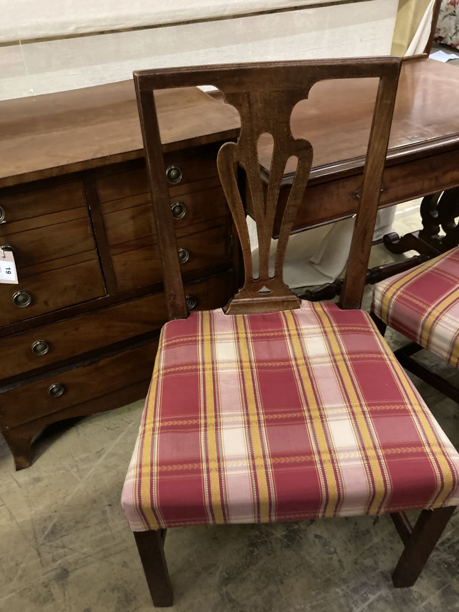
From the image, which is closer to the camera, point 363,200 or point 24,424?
point 363,200

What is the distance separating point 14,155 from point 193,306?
0.64 metres

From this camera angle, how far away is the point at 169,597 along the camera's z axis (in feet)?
3.81

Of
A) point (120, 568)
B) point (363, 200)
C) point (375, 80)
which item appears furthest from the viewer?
point (375, 80)

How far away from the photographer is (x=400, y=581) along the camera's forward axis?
46.9 inches

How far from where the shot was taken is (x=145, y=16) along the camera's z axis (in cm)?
142

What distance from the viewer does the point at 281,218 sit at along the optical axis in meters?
1.17

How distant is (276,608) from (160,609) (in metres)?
0.29

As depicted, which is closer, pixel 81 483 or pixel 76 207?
pixel 76 207

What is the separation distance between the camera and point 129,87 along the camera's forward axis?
1.41 metres

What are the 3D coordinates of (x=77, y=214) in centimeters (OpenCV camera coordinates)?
(-37, -22, 113)

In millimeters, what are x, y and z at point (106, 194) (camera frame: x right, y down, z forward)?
(-296, -268, 1131)

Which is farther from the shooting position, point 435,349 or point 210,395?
point 435,349

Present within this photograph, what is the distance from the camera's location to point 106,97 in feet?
4.40

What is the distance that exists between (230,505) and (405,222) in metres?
2.14

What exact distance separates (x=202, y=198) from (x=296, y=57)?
0.86 metres

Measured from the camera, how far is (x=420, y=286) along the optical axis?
4.25 ft

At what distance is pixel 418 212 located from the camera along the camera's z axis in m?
2.67

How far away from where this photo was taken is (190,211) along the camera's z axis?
4.09 ft

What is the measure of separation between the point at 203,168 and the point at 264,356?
0.50m

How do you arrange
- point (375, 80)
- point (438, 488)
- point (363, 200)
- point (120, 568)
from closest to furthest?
point (438, 488), point (363, 200), point (120, 568), point (375, 80)

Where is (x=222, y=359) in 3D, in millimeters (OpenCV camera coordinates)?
(-15, 122, 1073)

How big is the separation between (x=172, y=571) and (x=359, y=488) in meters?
0.68
